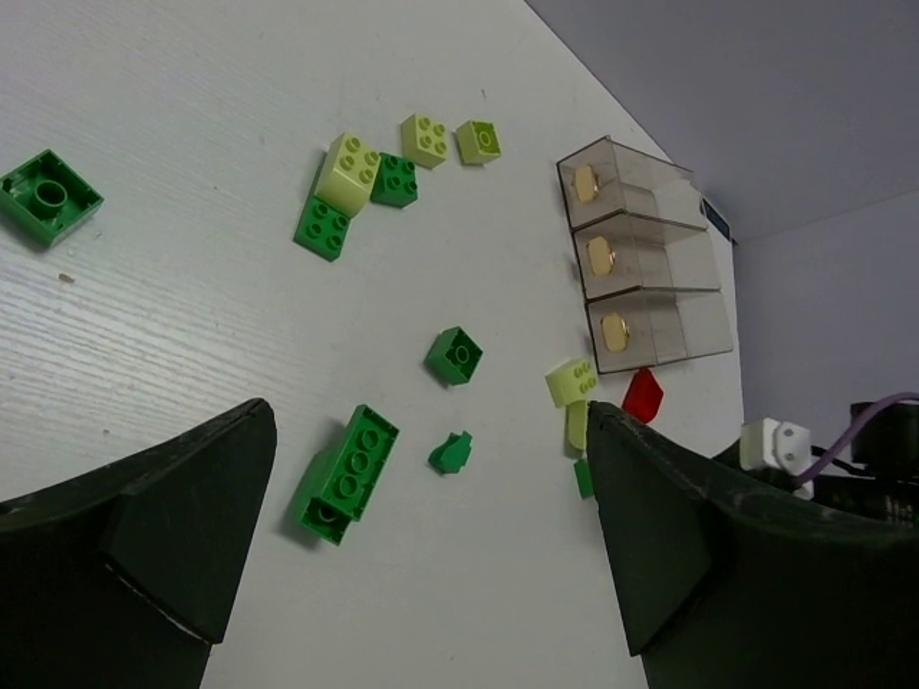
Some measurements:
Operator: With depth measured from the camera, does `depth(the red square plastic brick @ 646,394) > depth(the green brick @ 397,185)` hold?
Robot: Yes
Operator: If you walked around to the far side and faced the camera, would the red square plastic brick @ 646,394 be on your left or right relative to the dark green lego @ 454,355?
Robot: Left
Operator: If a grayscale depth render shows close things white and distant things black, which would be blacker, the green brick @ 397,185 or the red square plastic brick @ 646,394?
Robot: The red square plastic brick
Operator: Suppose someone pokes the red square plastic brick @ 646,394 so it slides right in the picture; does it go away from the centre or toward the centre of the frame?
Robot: Away from the centre
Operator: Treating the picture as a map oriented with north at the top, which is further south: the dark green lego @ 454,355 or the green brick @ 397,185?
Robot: The dark green lego
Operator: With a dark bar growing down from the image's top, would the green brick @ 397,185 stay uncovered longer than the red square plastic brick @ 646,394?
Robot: No
